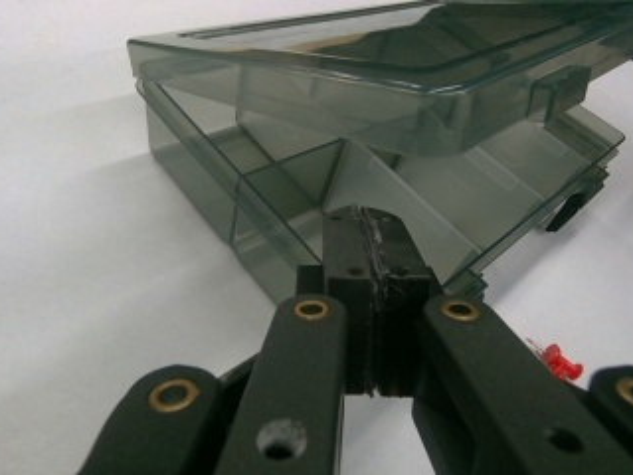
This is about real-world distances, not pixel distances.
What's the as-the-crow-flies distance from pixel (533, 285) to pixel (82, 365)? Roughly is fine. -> Approximately 18 centimetres.
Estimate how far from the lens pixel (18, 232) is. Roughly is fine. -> 15 centimetres or so.
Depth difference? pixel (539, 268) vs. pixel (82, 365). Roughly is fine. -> Pixel (539, 268) is farther by 8 centimetres.
